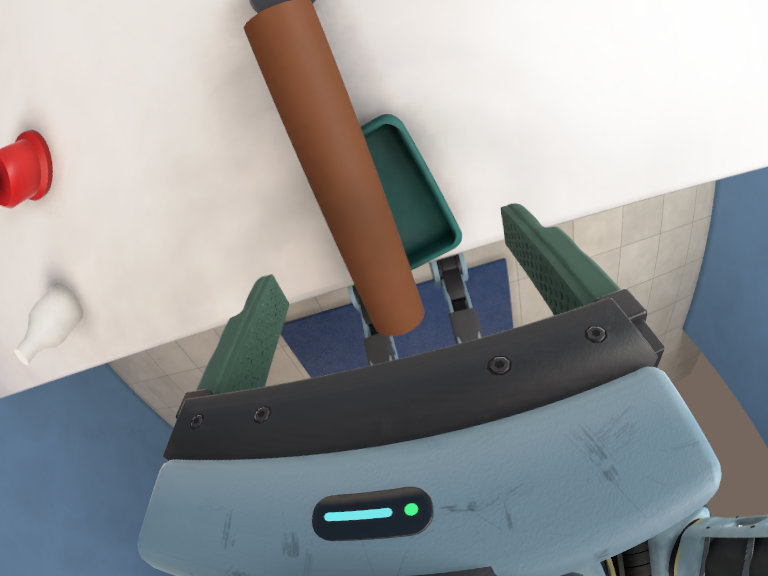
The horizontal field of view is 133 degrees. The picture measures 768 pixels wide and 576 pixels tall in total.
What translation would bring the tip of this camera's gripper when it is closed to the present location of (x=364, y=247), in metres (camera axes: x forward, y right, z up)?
(0.059, -0.014, 0.012)

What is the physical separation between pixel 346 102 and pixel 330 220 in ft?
0.246

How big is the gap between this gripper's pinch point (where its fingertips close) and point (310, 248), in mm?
154

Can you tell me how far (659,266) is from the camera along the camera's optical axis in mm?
1426

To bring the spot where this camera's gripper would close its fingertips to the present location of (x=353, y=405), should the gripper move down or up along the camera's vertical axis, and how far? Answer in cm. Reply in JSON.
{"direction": "down", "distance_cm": 3.7}

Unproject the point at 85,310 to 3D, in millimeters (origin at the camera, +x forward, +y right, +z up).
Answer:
(316, -403, -30)

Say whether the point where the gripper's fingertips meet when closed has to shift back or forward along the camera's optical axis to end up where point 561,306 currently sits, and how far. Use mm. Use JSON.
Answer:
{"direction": "back", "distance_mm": 58}

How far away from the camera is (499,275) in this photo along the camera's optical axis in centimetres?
138.7

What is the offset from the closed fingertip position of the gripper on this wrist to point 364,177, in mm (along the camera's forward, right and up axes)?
(39, -13, 52)

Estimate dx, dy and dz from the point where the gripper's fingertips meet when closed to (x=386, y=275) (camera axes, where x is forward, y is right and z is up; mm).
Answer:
(73, 0, -6)

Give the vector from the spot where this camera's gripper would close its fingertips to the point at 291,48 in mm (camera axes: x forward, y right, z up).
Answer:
(-12, -51, 115)

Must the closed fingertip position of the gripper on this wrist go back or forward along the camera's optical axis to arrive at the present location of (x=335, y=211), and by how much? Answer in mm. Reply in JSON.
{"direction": "forward", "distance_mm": 46}

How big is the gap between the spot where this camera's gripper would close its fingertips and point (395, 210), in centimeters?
12.5

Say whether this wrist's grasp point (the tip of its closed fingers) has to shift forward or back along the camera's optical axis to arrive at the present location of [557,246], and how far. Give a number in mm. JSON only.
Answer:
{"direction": "back", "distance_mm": 51}

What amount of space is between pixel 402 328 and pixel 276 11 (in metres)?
0.230

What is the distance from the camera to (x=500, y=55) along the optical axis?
0.200m

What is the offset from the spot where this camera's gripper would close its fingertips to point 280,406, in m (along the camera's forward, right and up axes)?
(-0.086, -0.024, -0.040)

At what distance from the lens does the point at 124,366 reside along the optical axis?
1.697 metres

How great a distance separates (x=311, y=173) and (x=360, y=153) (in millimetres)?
32

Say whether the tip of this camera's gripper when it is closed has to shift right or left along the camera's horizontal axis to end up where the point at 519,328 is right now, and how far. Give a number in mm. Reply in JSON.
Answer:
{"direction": "right", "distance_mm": 26}
